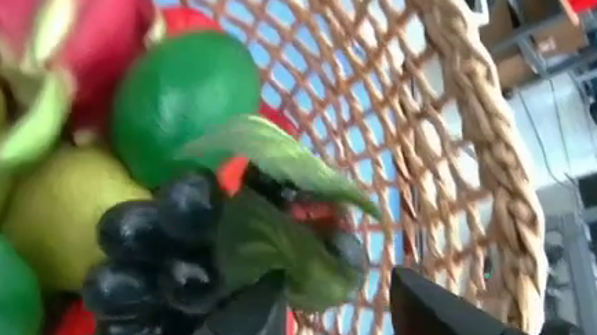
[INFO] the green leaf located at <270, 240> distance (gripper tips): 19mm
